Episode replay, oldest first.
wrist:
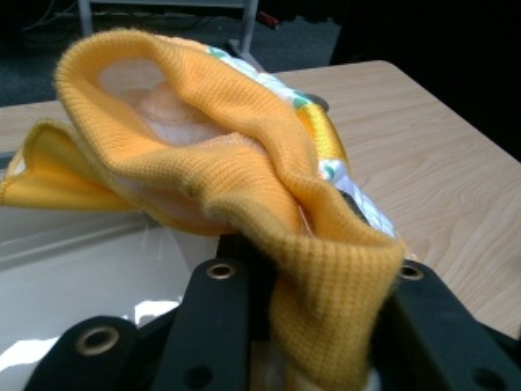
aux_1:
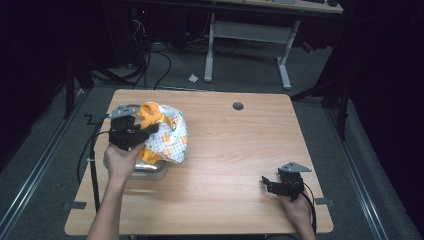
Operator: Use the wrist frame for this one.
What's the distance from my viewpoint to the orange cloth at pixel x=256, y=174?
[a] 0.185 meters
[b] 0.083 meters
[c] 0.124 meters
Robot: b
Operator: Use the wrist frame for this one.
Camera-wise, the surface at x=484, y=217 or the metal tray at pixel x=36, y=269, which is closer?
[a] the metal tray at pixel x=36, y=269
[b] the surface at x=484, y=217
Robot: a
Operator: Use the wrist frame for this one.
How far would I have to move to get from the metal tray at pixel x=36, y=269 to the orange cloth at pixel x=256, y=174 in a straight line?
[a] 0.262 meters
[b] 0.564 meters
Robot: a
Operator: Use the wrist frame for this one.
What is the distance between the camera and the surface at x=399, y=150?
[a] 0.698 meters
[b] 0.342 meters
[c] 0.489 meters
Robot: c
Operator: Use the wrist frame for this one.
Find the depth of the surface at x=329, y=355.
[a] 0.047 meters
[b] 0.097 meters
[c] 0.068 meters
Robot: c
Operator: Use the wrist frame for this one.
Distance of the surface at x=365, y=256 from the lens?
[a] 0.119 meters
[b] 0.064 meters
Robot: b
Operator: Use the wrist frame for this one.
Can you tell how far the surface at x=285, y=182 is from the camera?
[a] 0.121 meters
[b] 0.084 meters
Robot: b
